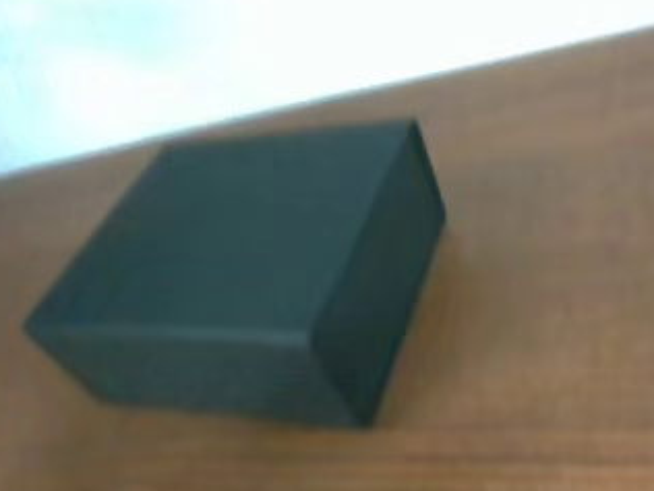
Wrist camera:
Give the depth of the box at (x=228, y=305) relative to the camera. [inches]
About 13.9 in
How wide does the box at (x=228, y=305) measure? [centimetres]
About 21.9 cm
